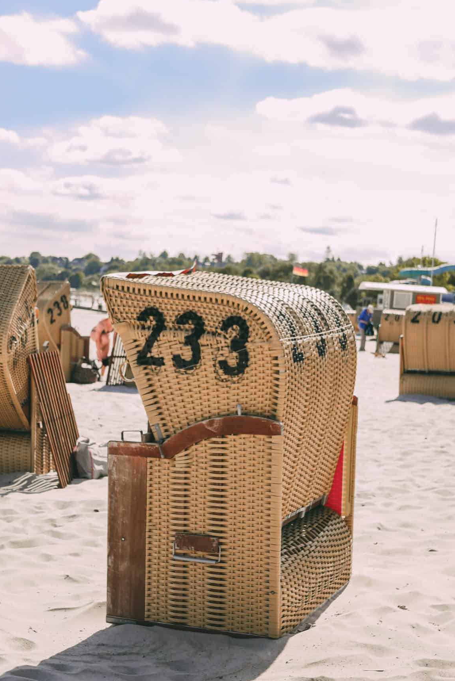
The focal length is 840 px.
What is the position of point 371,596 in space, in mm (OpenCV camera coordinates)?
(822, 1466, 4850)

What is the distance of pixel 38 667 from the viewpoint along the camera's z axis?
12.5 ft

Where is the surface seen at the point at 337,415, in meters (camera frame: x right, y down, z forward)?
(0.65, 0.44, 4.99)

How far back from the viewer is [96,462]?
763 cm

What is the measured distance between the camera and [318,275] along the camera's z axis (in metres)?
73.3

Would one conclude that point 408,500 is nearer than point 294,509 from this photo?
No

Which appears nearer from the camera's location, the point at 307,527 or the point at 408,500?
the point at 307,527

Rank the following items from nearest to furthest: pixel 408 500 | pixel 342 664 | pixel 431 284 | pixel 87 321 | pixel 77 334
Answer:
pixel 342 664
pixel 408 500
pixel 77 334
pixel 87 321
pixel 431 284

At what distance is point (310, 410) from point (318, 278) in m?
68.6

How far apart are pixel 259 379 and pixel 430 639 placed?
1541 millimetres

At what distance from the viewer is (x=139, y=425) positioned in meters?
10.7

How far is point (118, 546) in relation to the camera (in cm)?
430

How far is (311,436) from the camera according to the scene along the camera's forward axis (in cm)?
460

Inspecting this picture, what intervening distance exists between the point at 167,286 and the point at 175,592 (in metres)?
1.53

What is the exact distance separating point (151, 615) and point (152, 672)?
20.1 inches

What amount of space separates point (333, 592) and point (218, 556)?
3.58 ft

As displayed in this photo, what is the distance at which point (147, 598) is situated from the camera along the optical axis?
14.1 feet

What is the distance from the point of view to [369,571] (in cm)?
533

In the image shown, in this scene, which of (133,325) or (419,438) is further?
(419,438)

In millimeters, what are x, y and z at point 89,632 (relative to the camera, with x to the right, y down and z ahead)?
(-703, 1488, 4292)

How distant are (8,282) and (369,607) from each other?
446 cm

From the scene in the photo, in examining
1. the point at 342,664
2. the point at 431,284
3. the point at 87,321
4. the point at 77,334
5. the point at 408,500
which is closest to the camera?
the point at 342,664

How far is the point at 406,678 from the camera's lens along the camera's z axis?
12.0 feet
